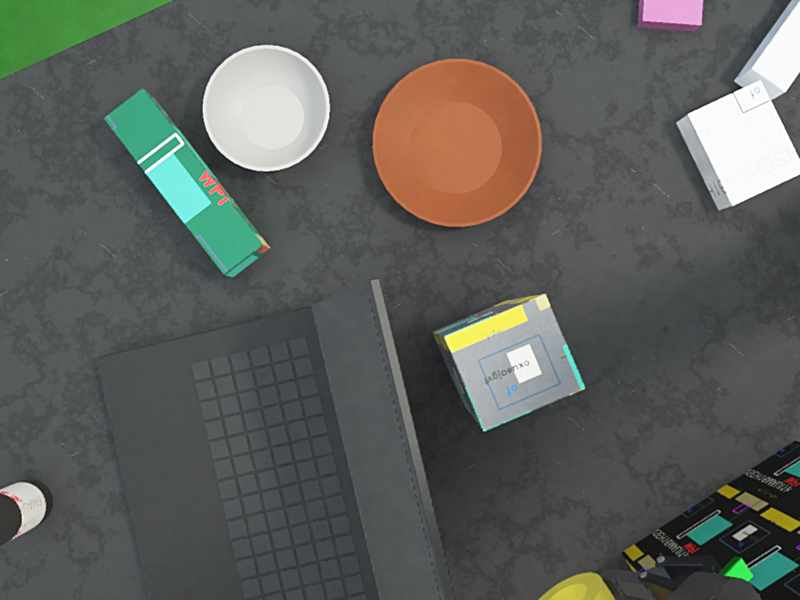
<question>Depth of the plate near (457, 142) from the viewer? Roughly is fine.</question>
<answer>711 millimetres</answer>
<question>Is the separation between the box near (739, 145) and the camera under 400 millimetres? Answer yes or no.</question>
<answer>no</answer>
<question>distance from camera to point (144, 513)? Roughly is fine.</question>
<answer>694 millimetres</answer>
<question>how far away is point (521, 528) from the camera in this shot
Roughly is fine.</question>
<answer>705 millimetres</answer>
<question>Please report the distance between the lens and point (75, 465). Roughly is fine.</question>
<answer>707 millimetres</answer>
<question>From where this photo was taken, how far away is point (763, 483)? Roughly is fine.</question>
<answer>665 millimetres</answer>
